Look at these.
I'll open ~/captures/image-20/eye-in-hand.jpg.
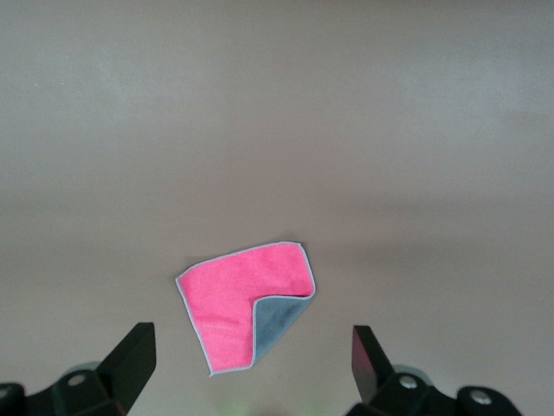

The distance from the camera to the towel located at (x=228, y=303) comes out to 0.625 m.
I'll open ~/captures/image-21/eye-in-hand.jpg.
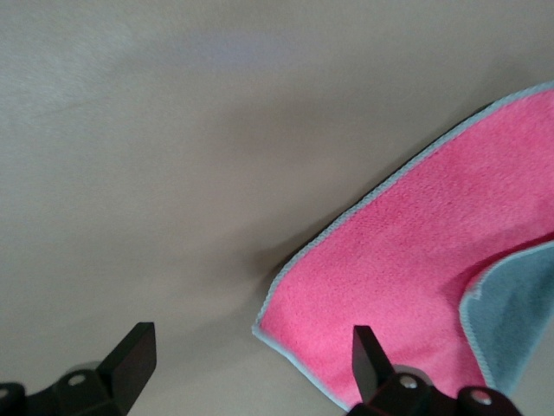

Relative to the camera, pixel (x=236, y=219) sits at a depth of 0.204 m.
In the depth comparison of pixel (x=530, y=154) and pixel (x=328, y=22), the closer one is pixel (x=328, y=22).
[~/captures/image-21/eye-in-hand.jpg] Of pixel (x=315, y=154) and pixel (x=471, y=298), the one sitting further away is pixel (x=471, y=298).
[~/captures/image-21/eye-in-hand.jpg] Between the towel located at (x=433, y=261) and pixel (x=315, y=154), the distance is 0.112 m.
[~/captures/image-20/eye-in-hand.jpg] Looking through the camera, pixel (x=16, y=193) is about 0.564 m away.
